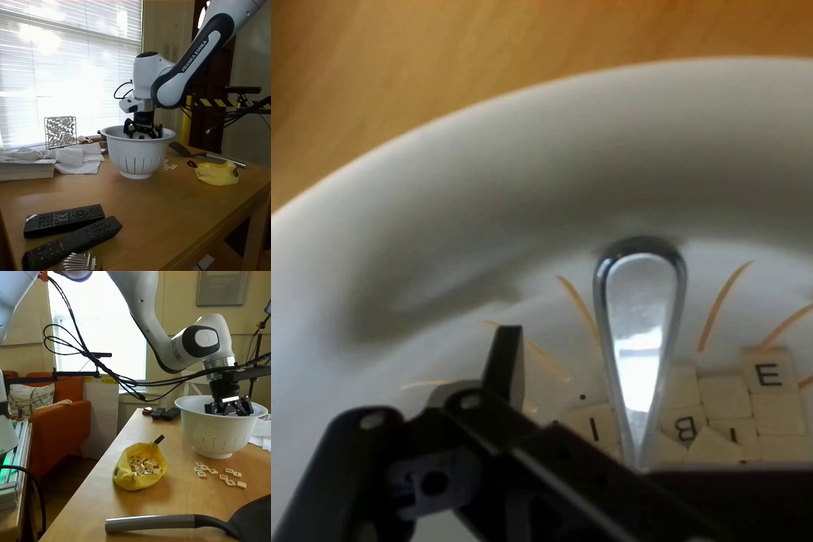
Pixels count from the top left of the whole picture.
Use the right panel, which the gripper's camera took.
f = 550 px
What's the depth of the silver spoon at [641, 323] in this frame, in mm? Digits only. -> 146
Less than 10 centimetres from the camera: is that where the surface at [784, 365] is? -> No.
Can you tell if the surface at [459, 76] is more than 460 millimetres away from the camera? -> No.
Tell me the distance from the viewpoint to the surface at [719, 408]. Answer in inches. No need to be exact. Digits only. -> 9
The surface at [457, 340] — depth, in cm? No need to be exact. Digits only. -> 15
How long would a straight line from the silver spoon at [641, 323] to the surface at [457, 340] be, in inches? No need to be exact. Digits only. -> 2
